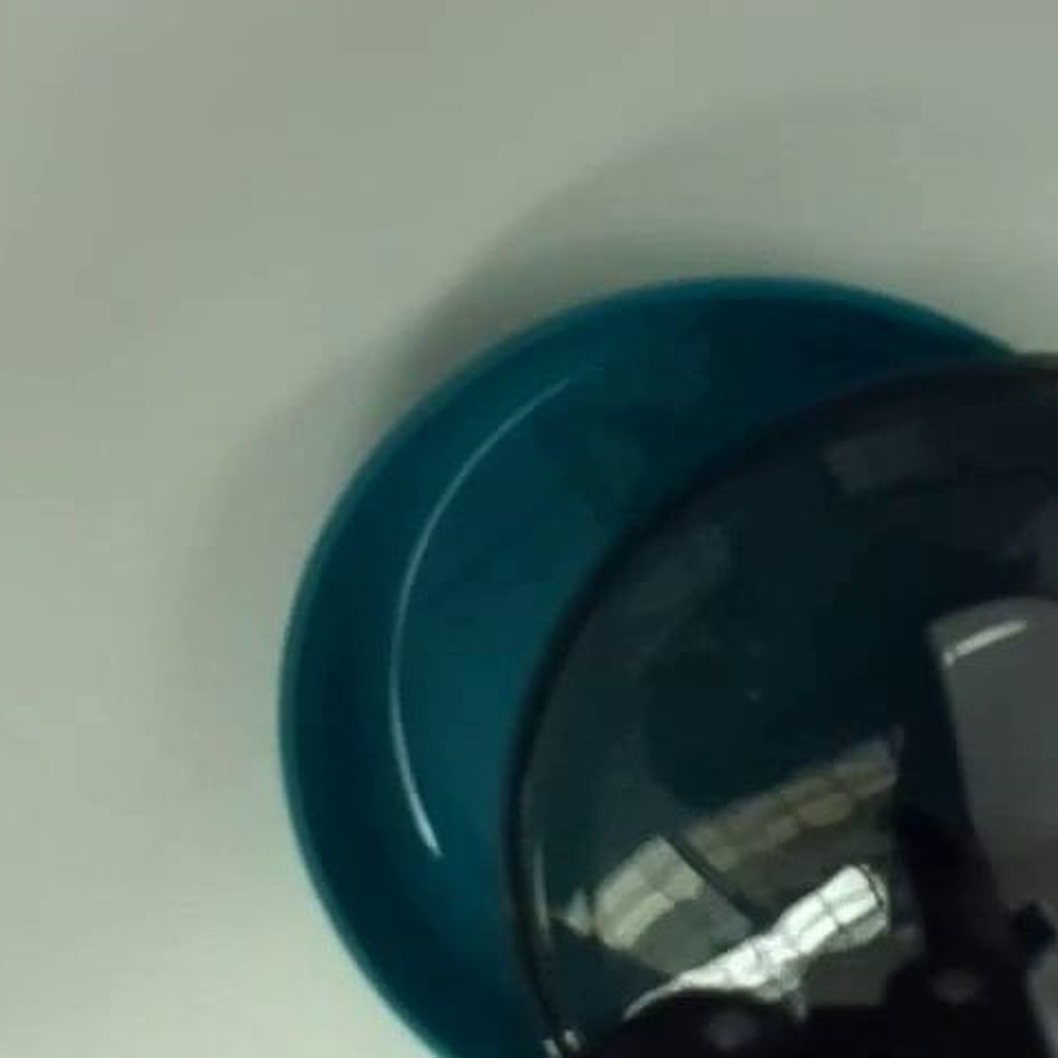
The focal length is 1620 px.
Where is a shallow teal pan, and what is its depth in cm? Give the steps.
Location: (413, 640)
Edges: (338, 933), (769, 278)
Size in the image = √((769 - 338)² + (933 - 278)²) = 784 px
True size ≈ 10.1 cm
Depth = focal length · true size / size in the image = 1620 · 10.1 / 784 = 20.9 cm
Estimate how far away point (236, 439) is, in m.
0.209
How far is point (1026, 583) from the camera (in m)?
0.173
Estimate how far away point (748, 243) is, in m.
0.196
